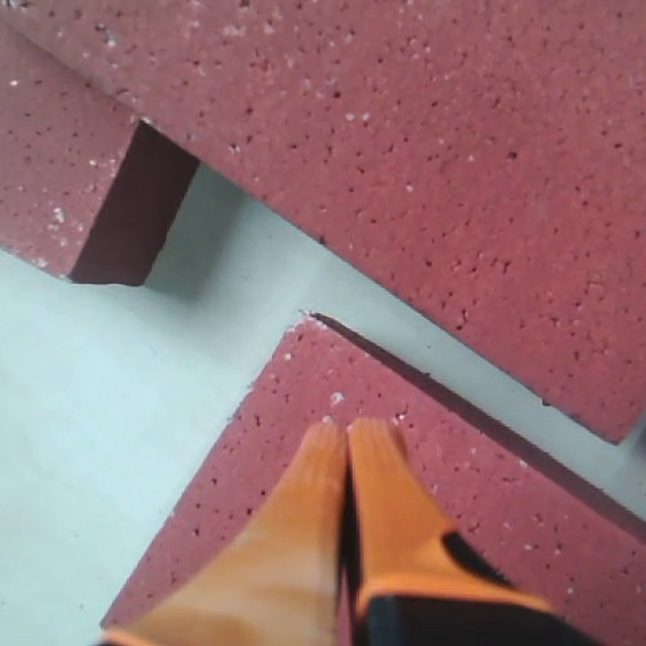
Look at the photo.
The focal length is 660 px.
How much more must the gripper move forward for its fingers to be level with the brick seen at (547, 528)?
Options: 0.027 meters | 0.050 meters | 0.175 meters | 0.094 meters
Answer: 0.050 meters
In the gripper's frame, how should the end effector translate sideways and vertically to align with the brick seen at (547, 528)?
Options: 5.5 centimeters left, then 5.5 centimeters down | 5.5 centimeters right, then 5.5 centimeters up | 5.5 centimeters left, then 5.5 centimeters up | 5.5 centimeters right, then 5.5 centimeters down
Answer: 5.5 centimeters right, then 5.5 centimeters down
